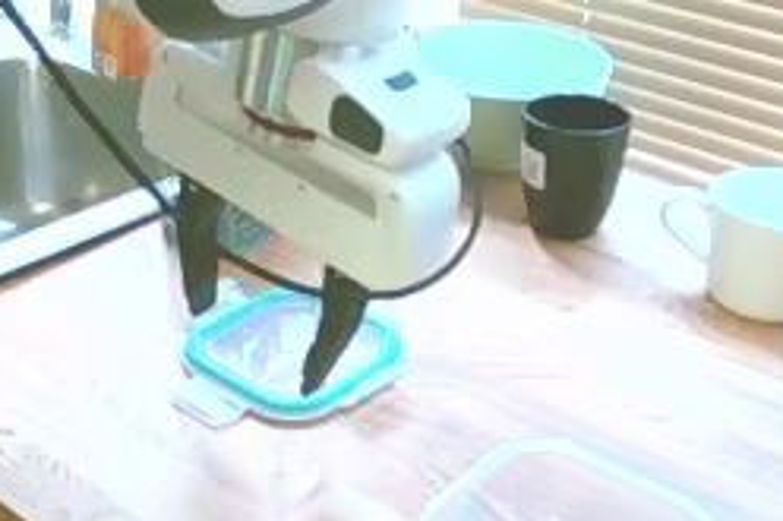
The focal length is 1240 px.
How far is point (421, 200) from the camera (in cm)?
60.2
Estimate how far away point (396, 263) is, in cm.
61.7
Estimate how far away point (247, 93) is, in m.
0.61
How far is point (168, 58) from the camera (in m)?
0.68
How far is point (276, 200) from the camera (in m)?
0.66
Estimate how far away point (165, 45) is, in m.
0.68
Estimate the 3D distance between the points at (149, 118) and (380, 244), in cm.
16.8
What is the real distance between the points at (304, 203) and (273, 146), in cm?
3.5
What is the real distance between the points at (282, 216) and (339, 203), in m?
0.04
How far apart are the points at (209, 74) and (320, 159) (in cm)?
8.1
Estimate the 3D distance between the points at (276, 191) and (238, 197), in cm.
3.0
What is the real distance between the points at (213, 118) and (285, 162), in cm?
5.4
